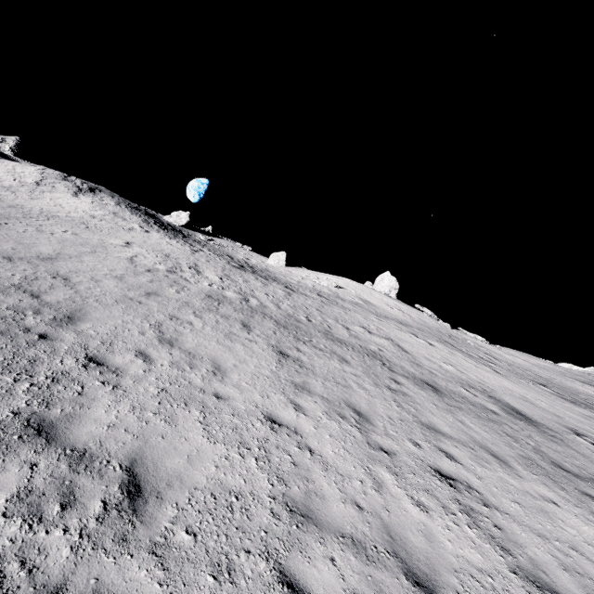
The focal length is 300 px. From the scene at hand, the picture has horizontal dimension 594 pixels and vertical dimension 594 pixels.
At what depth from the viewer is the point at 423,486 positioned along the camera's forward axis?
6.17 m

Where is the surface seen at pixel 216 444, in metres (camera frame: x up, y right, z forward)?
(-2.65, -1.45, 5.36)

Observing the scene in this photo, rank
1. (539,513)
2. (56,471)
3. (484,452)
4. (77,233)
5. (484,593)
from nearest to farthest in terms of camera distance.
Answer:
(56,471) < (484,593) < (539,513) < (484,452) < (77,233)

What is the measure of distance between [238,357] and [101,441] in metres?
4.75

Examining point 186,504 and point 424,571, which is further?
point 424,571

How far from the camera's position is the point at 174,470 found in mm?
4523

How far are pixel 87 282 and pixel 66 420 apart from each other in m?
7.69

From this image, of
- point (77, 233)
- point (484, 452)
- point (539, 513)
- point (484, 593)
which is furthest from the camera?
point (77, 233)

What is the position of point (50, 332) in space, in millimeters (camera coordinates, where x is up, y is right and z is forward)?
(-830, -5727, 6902)

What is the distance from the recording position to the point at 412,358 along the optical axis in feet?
52.9

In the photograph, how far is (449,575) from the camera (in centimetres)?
439

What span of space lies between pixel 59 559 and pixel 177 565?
1166 millimetres

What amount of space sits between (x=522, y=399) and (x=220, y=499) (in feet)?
55.9

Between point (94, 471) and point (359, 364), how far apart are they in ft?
32.7

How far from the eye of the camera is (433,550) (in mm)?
4730

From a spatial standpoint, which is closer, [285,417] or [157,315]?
[285,417]

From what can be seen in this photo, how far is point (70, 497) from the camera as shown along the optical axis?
362 centimetres

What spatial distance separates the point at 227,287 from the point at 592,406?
25.5 metres

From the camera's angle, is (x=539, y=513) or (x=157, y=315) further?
(x=157, y=315)

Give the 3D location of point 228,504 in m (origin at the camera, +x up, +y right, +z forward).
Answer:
(-2.99, -0.98, 4.28)

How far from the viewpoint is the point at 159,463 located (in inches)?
179

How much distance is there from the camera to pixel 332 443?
6.59 meters

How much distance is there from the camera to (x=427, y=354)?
18.4 m
